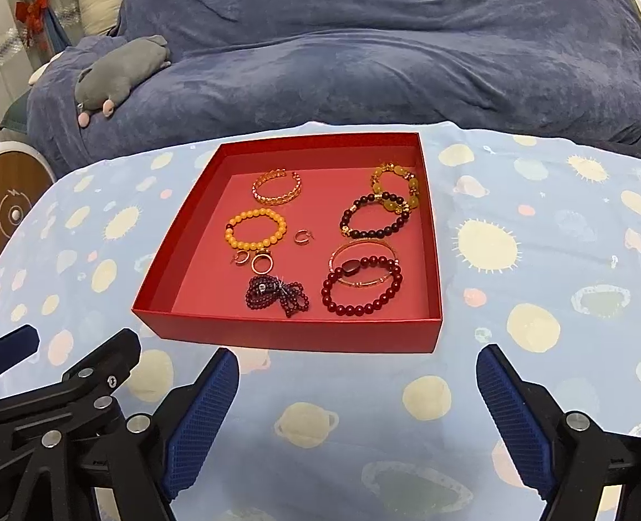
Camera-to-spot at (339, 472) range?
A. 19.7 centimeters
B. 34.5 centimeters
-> A
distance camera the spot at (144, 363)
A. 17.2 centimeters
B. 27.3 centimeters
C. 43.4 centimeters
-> B
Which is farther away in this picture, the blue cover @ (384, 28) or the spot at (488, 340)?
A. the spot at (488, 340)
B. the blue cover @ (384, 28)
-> B
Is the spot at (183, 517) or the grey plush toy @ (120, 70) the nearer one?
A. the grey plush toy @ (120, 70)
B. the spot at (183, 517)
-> B
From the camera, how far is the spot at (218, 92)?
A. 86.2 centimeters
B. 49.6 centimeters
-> A
